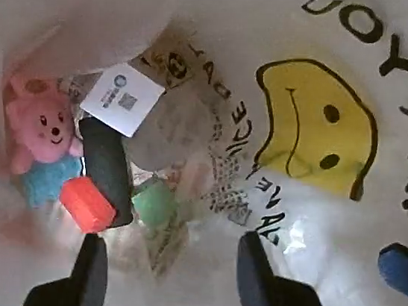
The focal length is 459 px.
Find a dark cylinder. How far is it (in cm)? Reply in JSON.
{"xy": [107, 164], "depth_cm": 33.5}
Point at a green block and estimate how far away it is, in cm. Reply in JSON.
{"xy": [156, 205], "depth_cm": 35.3}
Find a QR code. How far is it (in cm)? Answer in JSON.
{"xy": [122, 101], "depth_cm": 30.8}
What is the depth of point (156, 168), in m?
0.36
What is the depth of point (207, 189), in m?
0.34
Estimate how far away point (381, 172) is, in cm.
20.0
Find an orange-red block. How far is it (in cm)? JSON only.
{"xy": [88, 205], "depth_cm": 32.4}
